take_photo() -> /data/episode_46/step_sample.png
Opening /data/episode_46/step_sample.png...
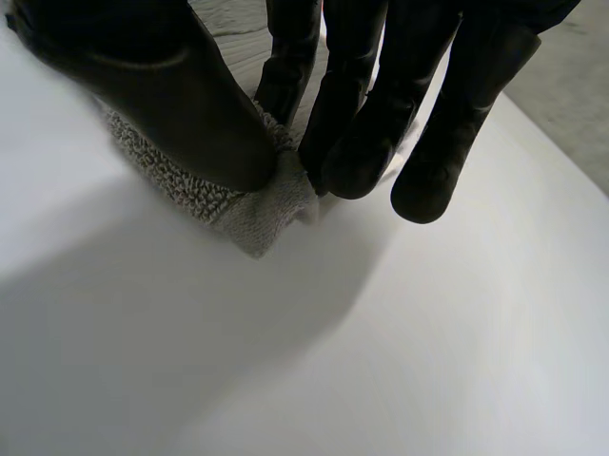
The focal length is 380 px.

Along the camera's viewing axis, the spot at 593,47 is 48.1 cm out.
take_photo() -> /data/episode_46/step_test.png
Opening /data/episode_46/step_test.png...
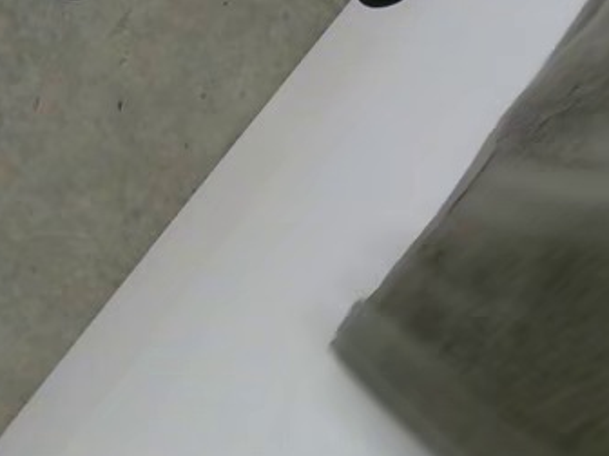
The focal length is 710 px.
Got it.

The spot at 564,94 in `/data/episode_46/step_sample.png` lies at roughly 51.7 cm from the camera.
